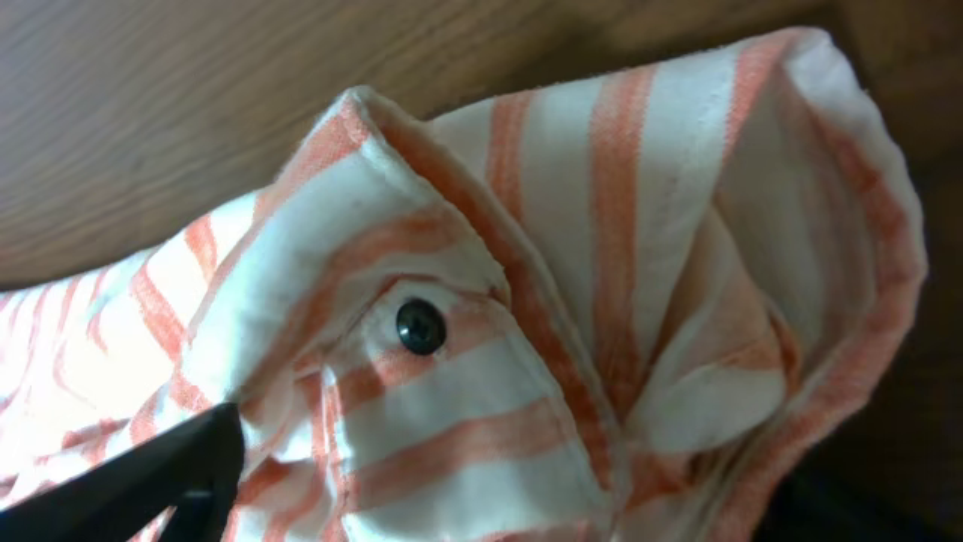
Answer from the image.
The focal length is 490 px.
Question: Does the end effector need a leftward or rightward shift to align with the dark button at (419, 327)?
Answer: left

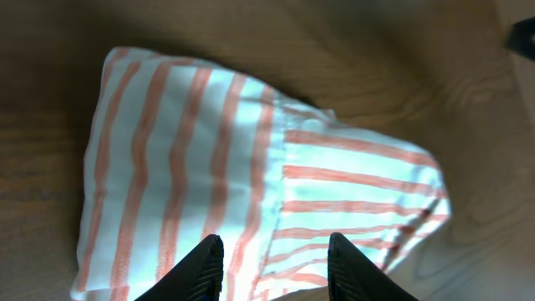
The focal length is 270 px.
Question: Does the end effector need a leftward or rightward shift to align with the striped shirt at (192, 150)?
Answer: left

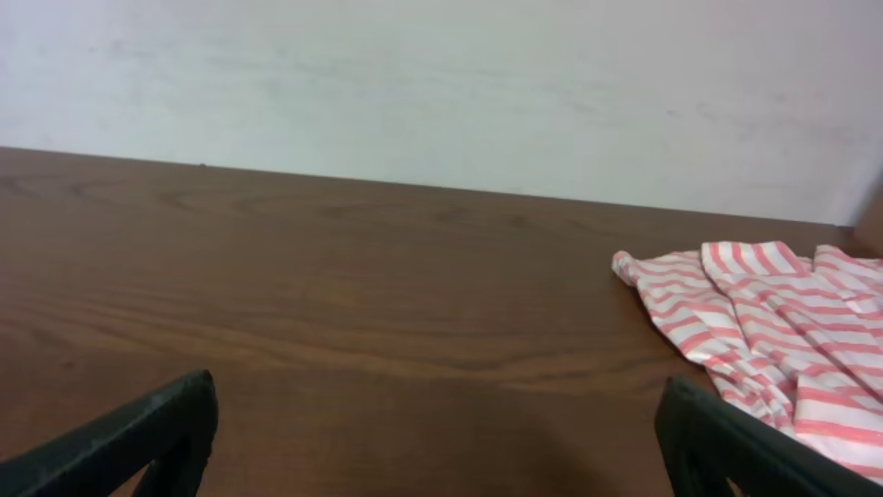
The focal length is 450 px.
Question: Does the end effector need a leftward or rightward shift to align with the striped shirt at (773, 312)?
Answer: right

